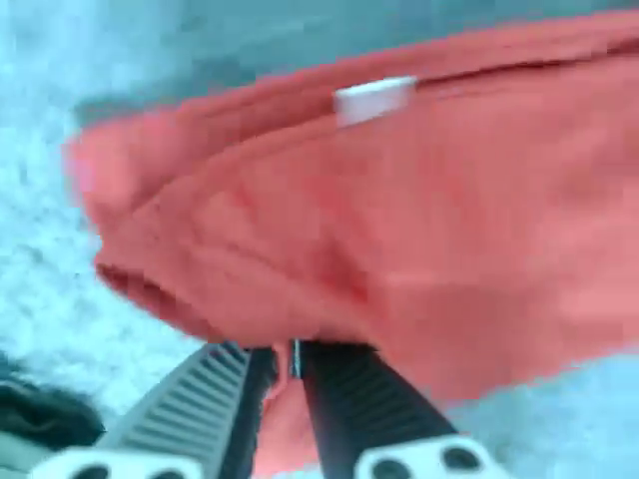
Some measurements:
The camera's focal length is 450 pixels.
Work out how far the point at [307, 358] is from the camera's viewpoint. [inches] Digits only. 4.5
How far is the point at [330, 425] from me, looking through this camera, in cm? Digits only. 9.1
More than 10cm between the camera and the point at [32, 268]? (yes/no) yes
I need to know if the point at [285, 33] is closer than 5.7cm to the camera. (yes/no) no
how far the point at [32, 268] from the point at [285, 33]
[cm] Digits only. 10.9
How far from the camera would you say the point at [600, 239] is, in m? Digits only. 0.147
